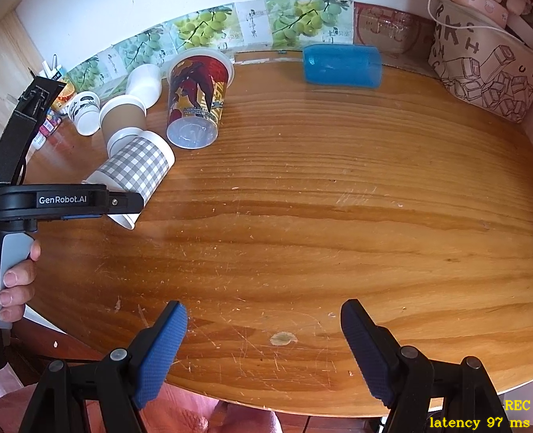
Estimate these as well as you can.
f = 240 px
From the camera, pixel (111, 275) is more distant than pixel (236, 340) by 0.041 meters.
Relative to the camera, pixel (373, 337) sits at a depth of 0.077 meters.
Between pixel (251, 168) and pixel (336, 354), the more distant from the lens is pixel (251, 168).
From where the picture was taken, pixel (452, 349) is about 0.131 meters away.
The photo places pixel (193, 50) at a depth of 0.241 meters.
